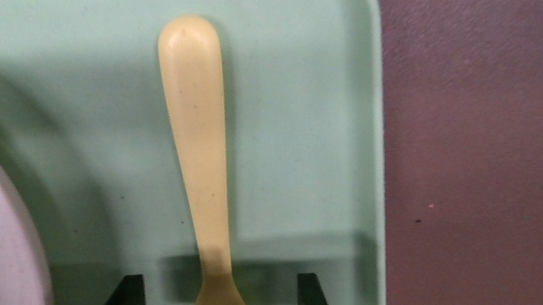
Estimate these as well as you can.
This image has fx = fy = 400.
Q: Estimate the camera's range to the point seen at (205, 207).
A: 5.8 inches.
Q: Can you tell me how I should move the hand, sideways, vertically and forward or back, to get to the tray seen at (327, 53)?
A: Right: 1.5 inches, up: 3.7 inches, back: 0.5 inches.
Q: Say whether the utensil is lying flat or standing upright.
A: Lying flat
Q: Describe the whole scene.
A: A yellowish utensil lies in a pale green tray, with its rounded handle end toward the top and its other end cut off at the bottom of the view. Part of a pale pink rounded object shows at the left edge, and a dark reddish-brown surface lies to the right of the tray. The dark tips of the gripper are visible along the bottom edge.
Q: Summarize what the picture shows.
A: A close view from above shows a yellowish utensil in a pale green tray on a dark reddish-brown surface, with part of a pink object at the left.
